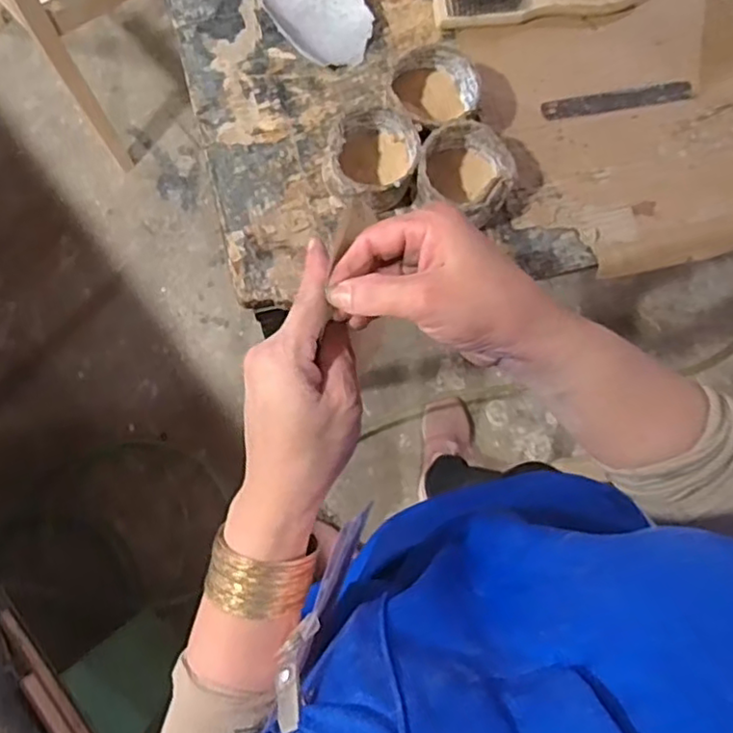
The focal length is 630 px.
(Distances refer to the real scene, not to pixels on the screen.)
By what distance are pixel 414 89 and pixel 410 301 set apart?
0.363 meters

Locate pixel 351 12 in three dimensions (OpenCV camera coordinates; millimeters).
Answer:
(-18, -352, 602)

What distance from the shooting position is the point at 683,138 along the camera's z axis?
614 millimetres

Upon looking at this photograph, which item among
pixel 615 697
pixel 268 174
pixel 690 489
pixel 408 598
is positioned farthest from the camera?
pixel 268 174

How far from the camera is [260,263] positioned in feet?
1.837

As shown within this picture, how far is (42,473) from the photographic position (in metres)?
1.262

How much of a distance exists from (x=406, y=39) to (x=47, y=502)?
1.119m

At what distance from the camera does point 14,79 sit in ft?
4.627

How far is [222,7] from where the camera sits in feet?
1.974

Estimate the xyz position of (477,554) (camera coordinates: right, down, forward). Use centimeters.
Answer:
(5.2, 9.1, 33.0)

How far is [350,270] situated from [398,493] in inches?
41.49

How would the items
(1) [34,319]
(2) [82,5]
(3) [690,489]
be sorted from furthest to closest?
(1) [34,319] → (2) [82,5] → (3) [690,489]

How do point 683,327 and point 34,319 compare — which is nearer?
point 34,319

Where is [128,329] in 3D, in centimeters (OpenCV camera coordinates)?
(-52.9, -8.5, 133.5)

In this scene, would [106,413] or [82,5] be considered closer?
[82,5]

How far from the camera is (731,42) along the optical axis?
63.6 cm

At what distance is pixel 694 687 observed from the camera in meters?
0.214

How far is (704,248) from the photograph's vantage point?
23.84 inches

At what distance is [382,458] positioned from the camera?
52.88 inches

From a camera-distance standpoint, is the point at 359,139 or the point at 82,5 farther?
the point at 82,5

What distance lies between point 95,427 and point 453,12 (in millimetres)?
1073

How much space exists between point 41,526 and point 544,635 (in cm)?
123.7

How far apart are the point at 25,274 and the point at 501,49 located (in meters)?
1.157
